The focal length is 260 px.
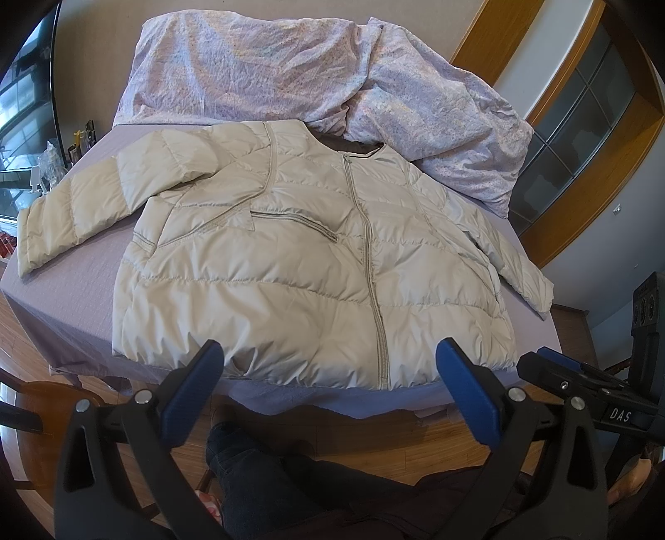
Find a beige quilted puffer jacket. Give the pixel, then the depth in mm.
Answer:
[299, 258], 262 mm

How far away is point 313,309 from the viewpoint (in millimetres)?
249

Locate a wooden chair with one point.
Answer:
(38, 407)

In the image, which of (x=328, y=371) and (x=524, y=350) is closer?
(x=328, y=371)

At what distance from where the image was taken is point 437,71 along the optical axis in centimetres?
46.8

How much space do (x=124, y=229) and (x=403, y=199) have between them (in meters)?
0.48

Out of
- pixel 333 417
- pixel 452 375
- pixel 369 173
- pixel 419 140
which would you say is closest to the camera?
pixel 452 375

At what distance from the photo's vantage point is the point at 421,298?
0.31 m

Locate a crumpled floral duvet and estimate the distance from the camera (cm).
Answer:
(316, 75), 45.2 cm

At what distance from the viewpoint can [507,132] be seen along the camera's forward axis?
0.55 m

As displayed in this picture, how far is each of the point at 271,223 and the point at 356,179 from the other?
250 millimetres

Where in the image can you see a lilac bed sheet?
[71,299]

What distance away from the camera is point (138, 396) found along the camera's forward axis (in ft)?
0.20

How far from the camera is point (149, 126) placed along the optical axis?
0.40m

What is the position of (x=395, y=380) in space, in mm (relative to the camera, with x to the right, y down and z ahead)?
(68, 117, 248)

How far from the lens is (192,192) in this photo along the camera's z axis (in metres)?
0.29

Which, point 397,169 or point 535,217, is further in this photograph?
point 535,217

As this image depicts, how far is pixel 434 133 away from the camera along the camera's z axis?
539 mm

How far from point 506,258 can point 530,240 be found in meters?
1.33

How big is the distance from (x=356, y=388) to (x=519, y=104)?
38.28 inches

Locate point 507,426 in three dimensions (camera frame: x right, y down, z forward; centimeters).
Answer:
(5.5, 4.8, 5.4)
